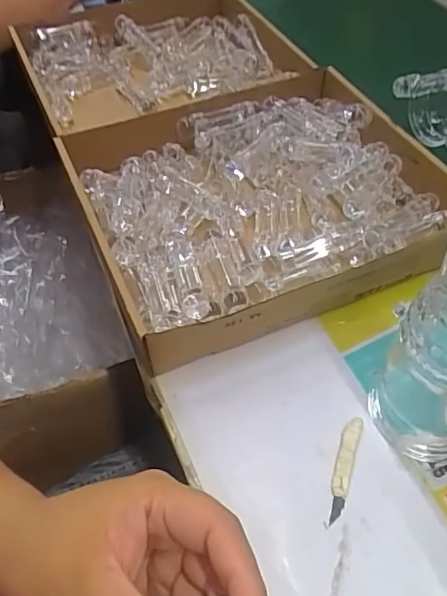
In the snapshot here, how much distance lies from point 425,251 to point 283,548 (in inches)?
10.37

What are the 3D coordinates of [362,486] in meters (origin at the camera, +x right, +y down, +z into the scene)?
(0.096, 0.130, 0.362)

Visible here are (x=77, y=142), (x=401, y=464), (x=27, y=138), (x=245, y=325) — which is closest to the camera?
(x=401, y=464)

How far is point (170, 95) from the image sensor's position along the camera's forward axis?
0.681 meters

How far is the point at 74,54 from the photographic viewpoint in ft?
2.366

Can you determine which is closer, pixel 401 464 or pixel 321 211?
pixel 401 464

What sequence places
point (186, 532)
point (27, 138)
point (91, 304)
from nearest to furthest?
point (186, 532), point (91, 304), point (27, 138)

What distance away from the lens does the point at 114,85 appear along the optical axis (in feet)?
2.259

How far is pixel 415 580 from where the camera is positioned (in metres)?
0.325

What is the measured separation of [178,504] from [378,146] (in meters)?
0.435

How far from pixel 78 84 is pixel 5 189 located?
224 mm

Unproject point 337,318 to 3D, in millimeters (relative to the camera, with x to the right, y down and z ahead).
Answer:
(98, 18, 455)

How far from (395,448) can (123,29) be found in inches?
24.97

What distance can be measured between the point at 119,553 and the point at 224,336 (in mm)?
227

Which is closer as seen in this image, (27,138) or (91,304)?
(91,304)

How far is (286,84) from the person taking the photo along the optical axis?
614 mm

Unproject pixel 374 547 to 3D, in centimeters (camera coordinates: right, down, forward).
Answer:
(9.8, 16.2, 33.8)

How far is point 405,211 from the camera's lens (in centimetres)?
48.6

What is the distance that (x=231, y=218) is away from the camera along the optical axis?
1.667 ft

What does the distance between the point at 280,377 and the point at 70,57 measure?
1.781ft

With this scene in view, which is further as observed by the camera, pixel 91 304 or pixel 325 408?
pixel 91 304

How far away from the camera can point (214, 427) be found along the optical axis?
0.394 m

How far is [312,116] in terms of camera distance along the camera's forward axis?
0.586 metres
